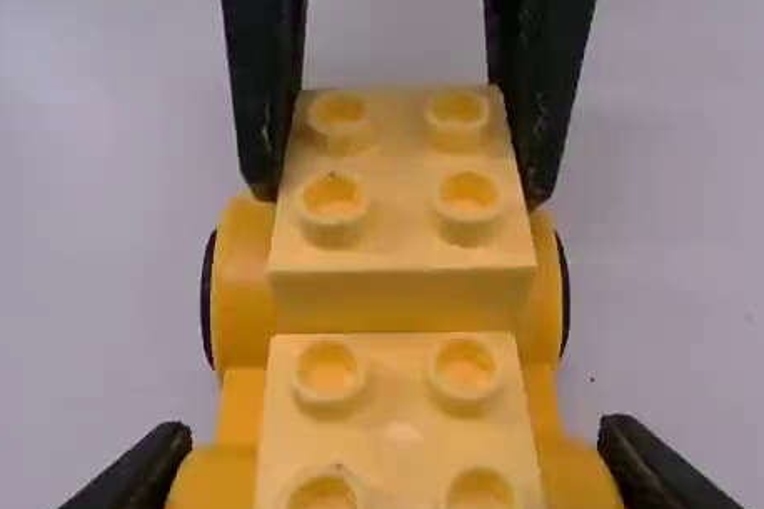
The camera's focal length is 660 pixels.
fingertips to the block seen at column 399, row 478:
1 inch
